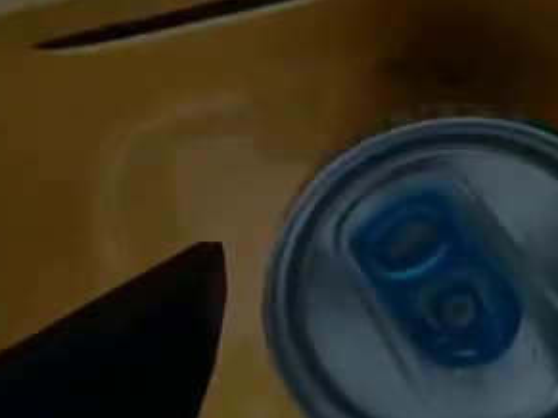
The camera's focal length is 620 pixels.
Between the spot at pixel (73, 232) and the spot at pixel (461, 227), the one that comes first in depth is the spot at pixel (461, 227).
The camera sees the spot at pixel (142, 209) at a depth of 214 millimetres.
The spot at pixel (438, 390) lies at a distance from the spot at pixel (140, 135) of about 150 millimetres.
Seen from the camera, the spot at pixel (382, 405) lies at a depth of 79 millimetres.
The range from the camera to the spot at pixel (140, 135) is 206 millimetres.
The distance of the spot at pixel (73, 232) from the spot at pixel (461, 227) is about 160 millimetres.
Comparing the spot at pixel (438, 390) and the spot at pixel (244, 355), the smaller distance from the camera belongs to the spot at pixel (438, 390).
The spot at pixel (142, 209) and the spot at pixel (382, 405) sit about 148 millimetres from each other.
